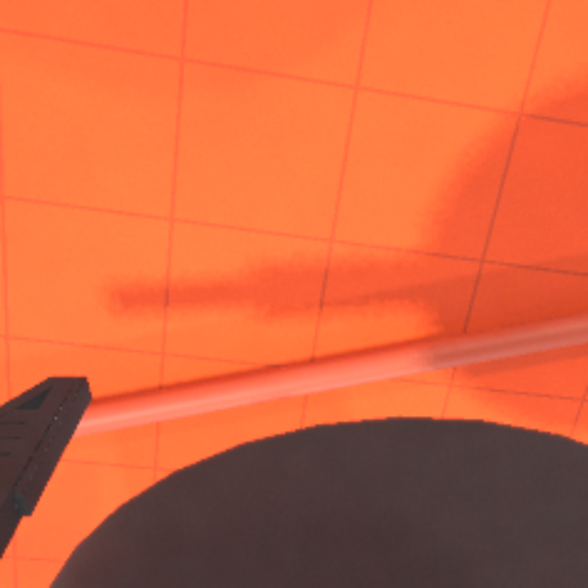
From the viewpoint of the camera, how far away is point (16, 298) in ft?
0.555

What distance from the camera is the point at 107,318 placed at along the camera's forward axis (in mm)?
171

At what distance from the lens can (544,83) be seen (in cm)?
14.3

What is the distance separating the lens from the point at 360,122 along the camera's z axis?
5.84 inches

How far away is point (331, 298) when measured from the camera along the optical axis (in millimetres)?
167
